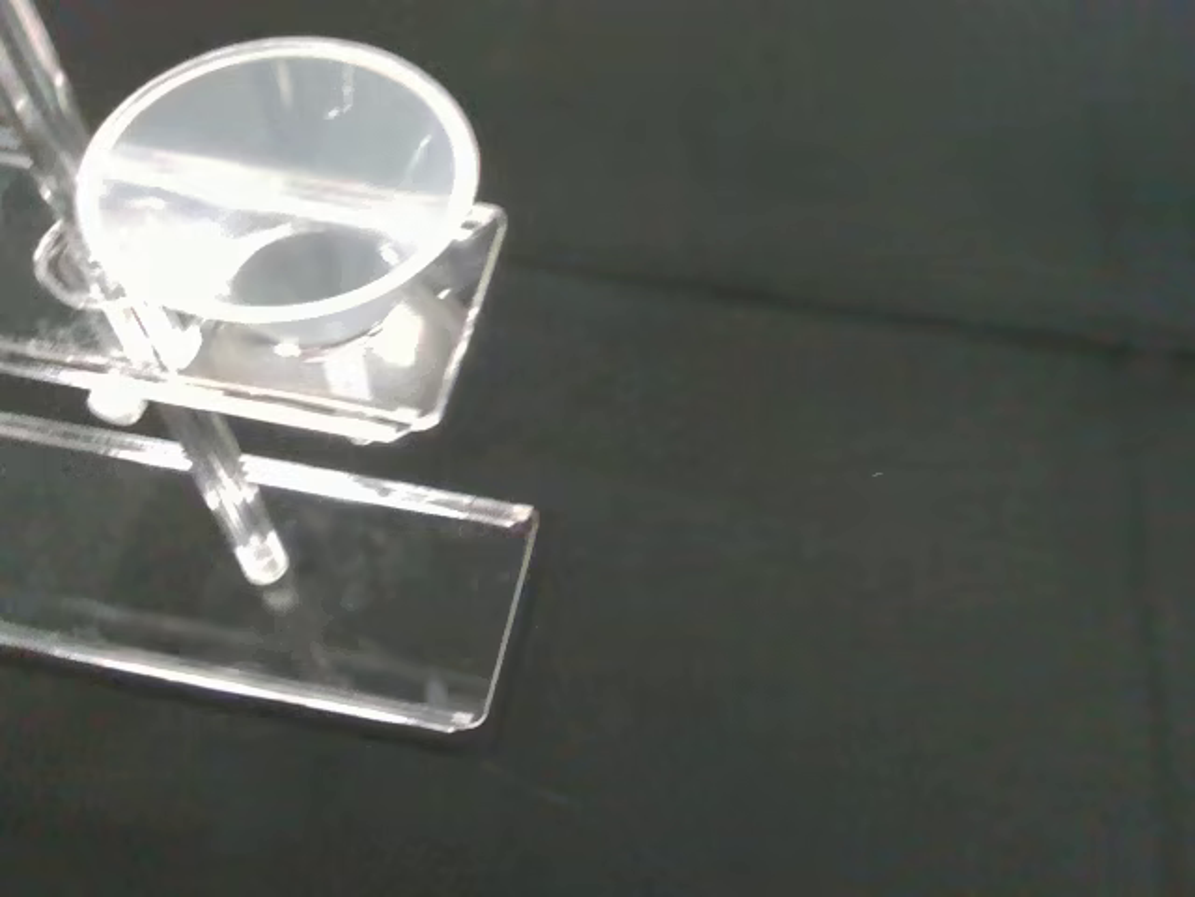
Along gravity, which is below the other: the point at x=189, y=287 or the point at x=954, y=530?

The point at x=954, y=530.

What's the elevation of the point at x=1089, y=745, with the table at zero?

0.000 meters.

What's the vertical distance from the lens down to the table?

0.409 meters.

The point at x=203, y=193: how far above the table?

0.197 meters.

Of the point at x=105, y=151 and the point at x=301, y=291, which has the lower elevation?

The point at x=301, y=291.

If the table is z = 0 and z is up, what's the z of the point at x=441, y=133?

0.220 meters.

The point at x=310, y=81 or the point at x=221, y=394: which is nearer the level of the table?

The point at x=221, y=394.

